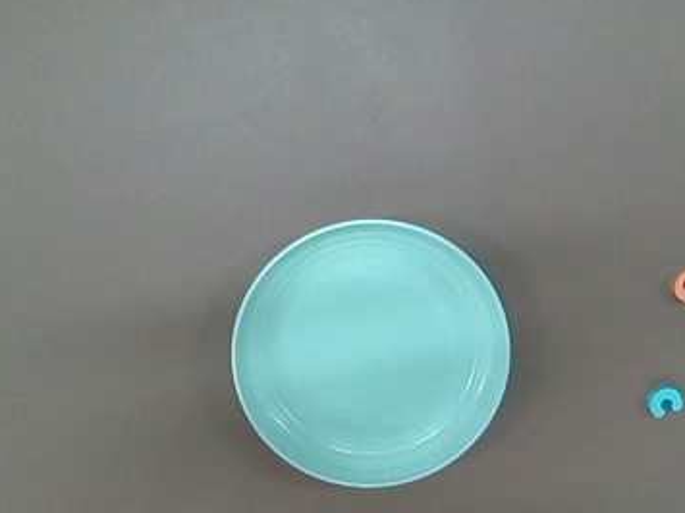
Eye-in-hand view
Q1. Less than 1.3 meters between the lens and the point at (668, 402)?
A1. yes

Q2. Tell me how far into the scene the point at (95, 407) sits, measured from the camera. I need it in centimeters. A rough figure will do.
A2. Approximately 56 centimeters.

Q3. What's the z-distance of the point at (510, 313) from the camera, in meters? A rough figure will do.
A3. 0.55 meters, roughly.

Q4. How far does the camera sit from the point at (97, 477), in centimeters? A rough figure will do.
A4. I'd estimate 56 centimeters.

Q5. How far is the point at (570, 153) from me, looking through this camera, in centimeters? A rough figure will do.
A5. That's 53 centimeters.

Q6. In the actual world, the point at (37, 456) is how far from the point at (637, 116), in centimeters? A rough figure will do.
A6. 51 centimeters or so.

